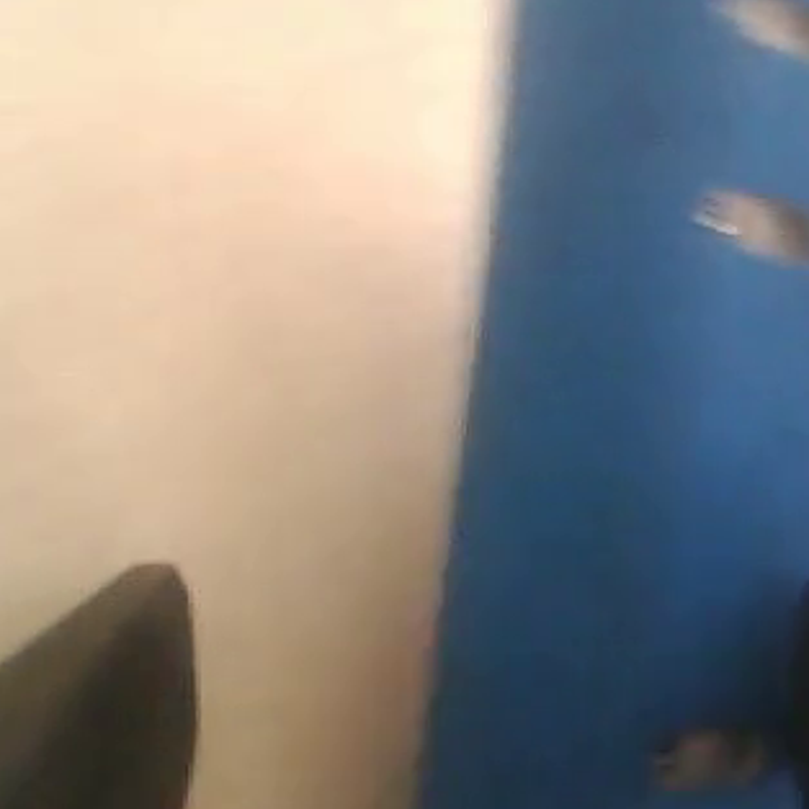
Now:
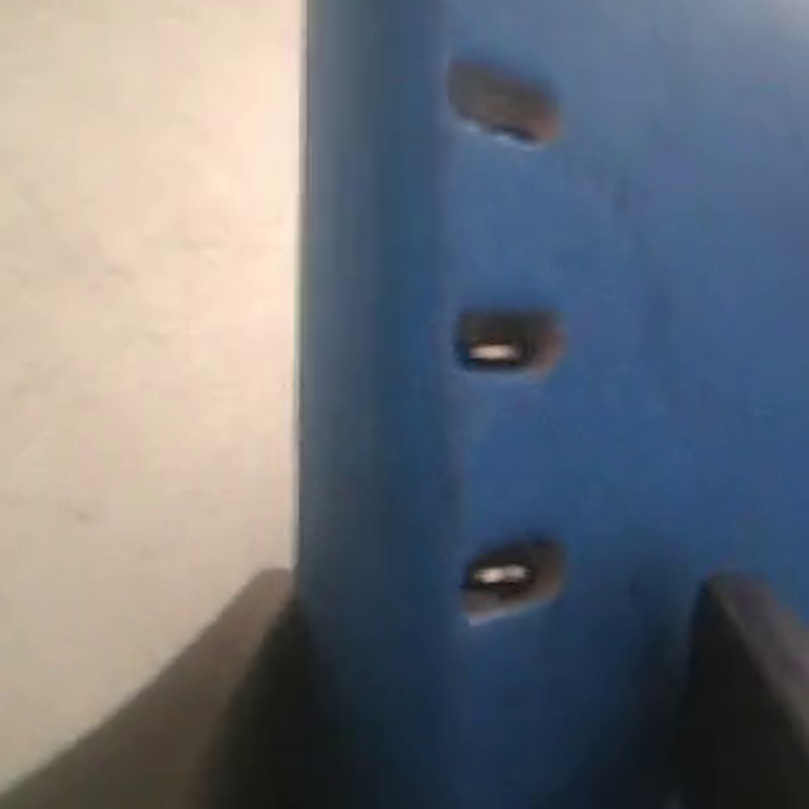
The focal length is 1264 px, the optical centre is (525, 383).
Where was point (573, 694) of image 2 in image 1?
on the gripper
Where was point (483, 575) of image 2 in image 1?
moved
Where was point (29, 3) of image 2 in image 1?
out of view
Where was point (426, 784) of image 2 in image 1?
on the gripper
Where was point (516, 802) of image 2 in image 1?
on the gripper
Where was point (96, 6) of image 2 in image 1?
out of view
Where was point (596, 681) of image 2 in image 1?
on the gripper
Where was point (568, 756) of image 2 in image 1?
on the gripper
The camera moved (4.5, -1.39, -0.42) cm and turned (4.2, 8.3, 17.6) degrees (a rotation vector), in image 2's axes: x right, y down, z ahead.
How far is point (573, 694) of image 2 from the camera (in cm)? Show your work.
Match in image 1: it moves with the camera, so can't triangulate
Depth ≈ 9.1 cm
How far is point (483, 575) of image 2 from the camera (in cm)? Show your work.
Match in image 1: it moved, so can't triangulate
Depth ≈ 10.3 cm
